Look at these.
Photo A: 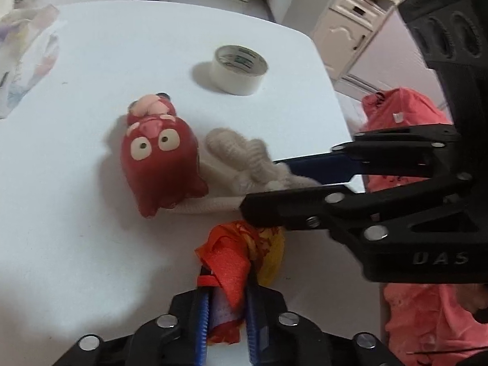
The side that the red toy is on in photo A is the left.
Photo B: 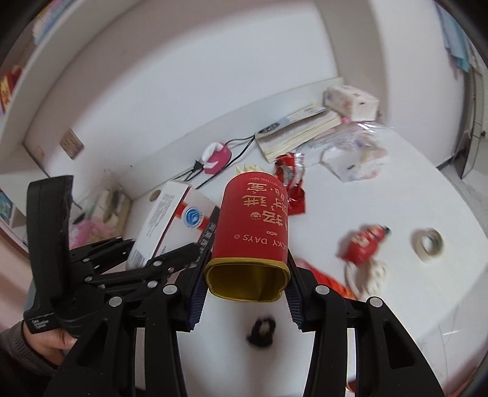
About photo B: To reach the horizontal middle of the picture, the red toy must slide left.
